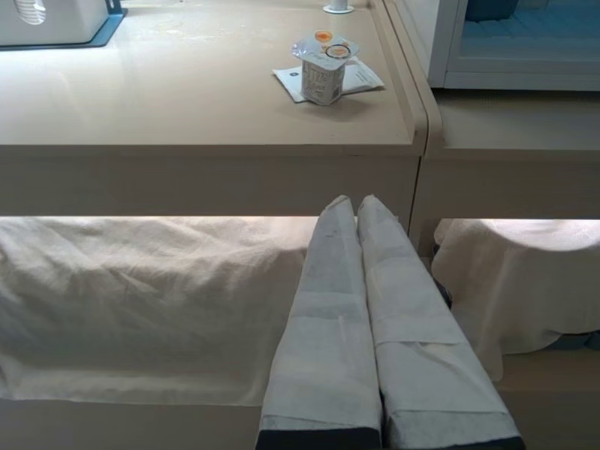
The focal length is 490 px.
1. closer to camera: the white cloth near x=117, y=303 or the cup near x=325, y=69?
the cup
